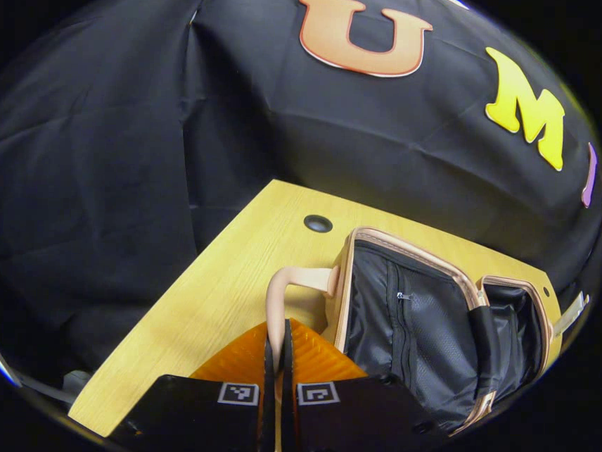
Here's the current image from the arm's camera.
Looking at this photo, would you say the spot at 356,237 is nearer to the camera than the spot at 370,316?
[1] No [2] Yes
1
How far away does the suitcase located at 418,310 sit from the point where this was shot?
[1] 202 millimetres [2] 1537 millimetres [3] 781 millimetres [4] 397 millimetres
1
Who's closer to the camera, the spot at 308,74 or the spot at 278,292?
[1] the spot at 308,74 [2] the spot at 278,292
2
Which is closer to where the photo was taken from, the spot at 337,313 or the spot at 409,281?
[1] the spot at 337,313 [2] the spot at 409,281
1
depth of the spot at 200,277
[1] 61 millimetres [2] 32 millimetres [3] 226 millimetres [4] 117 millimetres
3
